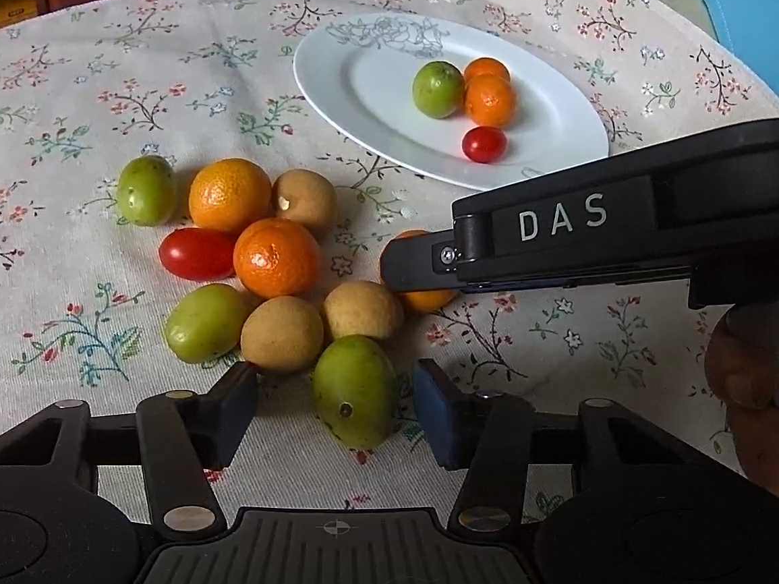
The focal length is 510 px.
Taking depth into account, what's the distance between the green fruit @ (354, 380) and the white plate @ (354, 66), in m?
roughly 0.222 metres
Which is farther out, the green fruit @ (354, 380) or the white plate @ (354, 66)?
the white plate
Please report the distance between the lens and the red cherry tomato @ (485, 142). Use m.
roughly 0.249 metres
0.061 metres wide hole, the green fruit @ (354, 380) pass or not
yes
